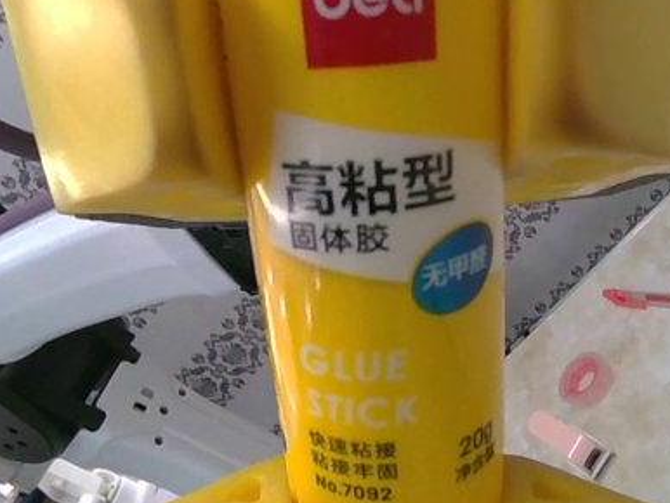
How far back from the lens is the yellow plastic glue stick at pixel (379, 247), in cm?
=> It's about 5.9 cm away.
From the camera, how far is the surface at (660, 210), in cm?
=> Maybe 63.5 cm.
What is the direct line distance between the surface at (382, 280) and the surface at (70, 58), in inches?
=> About 1.3 in.
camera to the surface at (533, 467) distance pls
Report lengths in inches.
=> 3.3 in, roughly.
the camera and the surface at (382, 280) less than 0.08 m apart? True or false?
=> true
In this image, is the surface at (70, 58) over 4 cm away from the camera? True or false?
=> true
